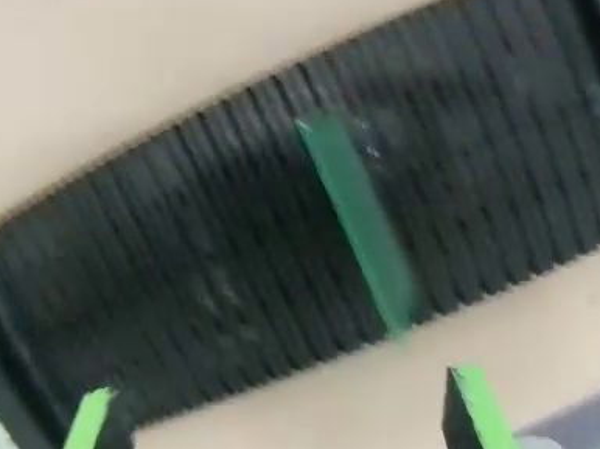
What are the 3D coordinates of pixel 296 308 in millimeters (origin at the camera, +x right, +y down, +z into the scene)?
(-2, 51, 341)

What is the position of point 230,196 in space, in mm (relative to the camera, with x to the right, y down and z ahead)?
(-41, -17, 330)

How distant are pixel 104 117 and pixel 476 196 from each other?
23.7 cm

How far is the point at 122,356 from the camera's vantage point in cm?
35.6

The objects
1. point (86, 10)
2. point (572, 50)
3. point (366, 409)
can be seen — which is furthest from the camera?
point (366, 409)

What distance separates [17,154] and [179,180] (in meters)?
0.127

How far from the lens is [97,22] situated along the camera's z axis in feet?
1.092

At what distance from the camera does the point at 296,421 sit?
38.0 cm

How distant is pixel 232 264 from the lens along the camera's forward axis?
0.338 meters

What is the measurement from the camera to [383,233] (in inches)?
12.89

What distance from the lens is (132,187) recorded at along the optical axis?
0.333 meters

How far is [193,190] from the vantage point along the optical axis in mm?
331

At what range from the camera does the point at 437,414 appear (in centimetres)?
37.4

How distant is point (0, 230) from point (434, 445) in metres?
0.340

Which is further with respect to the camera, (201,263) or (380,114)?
(201,263)

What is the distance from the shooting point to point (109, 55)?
1.105 feet

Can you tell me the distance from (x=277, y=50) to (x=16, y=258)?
0.219 m

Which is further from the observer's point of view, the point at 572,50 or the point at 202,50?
the point at 202,50

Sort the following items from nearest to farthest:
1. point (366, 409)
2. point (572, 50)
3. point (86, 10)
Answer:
1. point (572, 50)
2. point (86, 10)
3. point (366, 409)

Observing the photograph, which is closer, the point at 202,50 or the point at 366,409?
the point at 202,50

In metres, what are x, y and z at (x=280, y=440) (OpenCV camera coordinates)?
(-0.014, 0.155, 0.384)

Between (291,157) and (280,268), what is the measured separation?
0.066 m

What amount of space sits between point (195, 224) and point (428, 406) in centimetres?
20.2
